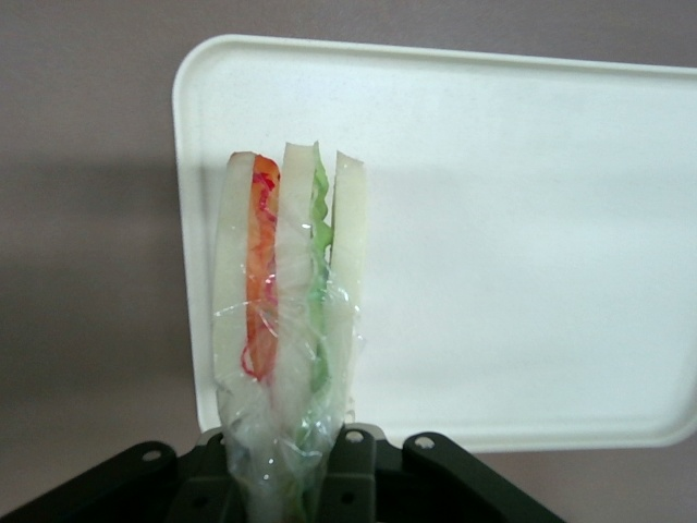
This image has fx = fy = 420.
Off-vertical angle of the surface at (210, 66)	88°
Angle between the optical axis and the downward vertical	18°
